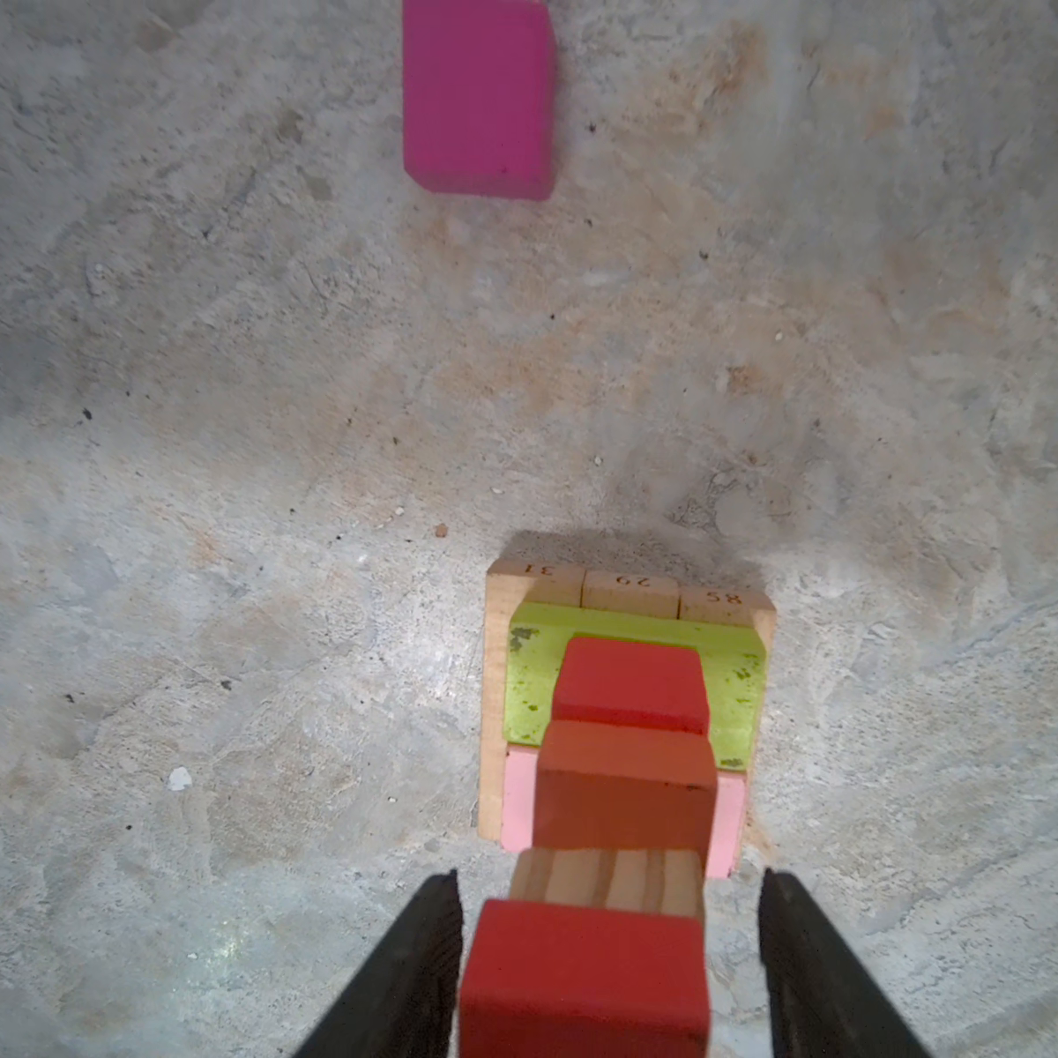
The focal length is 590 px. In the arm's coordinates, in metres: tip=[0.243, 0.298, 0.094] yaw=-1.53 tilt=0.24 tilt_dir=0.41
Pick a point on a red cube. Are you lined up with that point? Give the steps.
Red cube: at (584, 979)
Going straight down, the gripper lands at: (625, 685)
Gap right in the picture: about -0.001 m
Gap up in the picture: about 0.008 m (measured in the arm's xy plane; from this camera angle, the point appears below the landing spot)
Picture right, in the arm's axes = (cos(yaw), sin(yaw)) = (cos(-1.53), sin(-1.53)) = (0.041, -0.999)
Picture up, in the arm's axes = (-sin(yaw), cos(yaw)) = (0.999, 0.041)
Move = gap right * picture right + gap up * picture up = -0.001 * (0.041, -0.999) + 0.008 * (0.999, 0.041) = (0.008, 0.001) m
Target = tip + move = (0.243, 0.298) + (0.008, 0.001) = (0.251, 0.299) m
Distance to move = sqrt(0.008^2 + 0.001^2) = 0.008 m
Lined up (within 0.02 m)? 0.008 < 0.02, so yes
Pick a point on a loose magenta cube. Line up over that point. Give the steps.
Loose magenta cube: at (478, 95)
Going straight down, the gripper lands at: (625, 685)
Gap right in the picture: about -0.031 m
Gap up in the picture: about 0.131 m
Picture right, in the arm's axes = (cos(yaw), sin(yaw)) = (cos(-1.53), sin(-1.53)) = (0.041, -0.999)
Picture up, in the arm's axes = (-sin(yaw), cos(yaw)) = (0.999, 0.041)
Move = gap right * picture right + gap up * picture up = -0.031 * (0.041, -0.999) + 0.131 * (0.999, 0.041) = (0.130, 0.036) m
Target = tip + move = (0.243, 0.298) + (0.130, 0.036) = (0.373, 0.334) m
Distance to move = sqrt(0.130^2 + 0.036^2) = 0.135 m
Lined up already (within 0.02 m)? 0.135 >= 0.02, so no
